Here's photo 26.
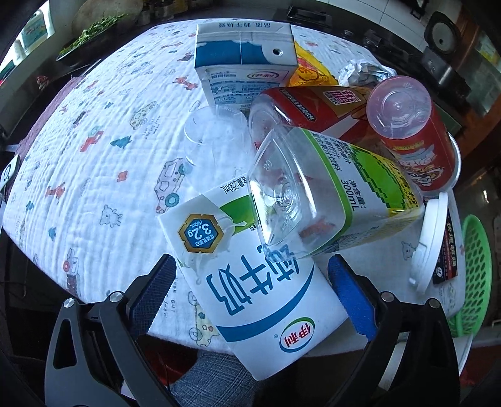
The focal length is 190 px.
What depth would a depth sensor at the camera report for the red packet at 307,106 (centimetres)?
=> 11.1 cm
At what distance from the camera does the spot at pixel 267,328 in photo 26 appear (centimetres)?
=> 7.9 cm
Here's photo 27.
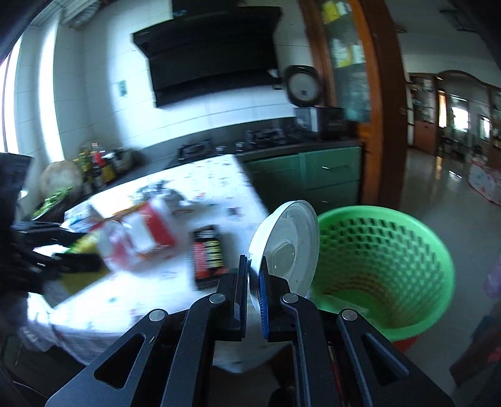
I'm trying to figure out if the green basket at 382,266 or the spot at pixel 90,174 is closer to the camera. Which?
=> the green basket at 382,266
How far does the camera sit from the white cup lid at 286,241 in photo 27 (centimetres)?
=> 15.4 cm
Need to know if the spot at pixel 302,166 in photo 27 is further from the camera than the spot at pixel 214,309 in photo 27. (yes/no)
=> yes
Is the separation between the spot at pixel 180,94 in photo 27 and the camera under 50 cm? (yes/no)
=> no
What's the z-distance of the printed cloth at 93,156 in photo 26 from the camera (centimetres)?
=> 16.2 cm
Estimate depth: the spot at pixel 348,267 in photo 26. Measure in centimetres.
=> 9.1 cm
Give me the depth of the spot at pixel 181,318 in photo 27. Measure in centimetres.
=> 6.9 cm
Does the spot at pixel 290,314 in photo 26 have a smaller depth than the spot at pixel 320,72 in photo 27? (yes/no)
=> yes
